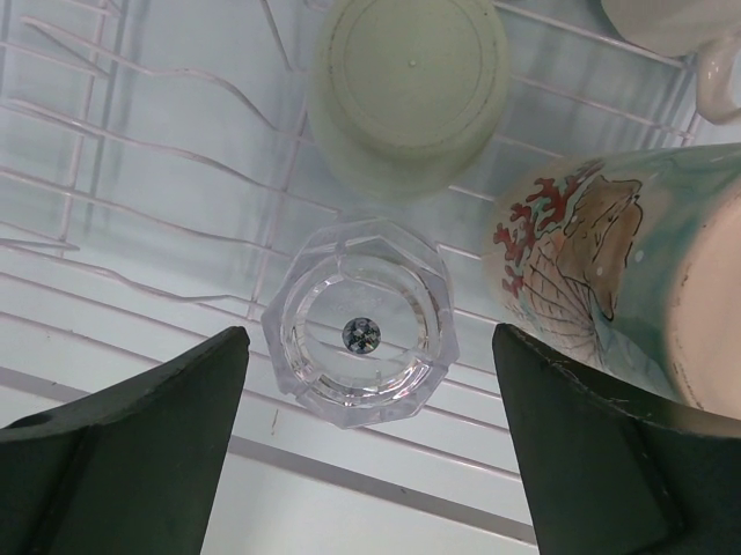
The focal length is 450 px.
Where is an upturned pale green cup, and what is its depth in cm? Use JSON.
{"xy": [408, 87], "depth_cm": 12.3}
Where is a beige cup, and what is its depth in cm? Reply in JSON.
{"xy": [602, 278], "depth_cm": 12.3}
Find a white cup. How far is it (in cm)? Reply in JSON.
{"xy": [683, 29], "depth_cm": 19.4}
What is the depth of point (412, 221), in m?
0.25
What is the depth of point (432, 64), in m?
0.12
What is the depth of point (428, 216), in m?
0.25
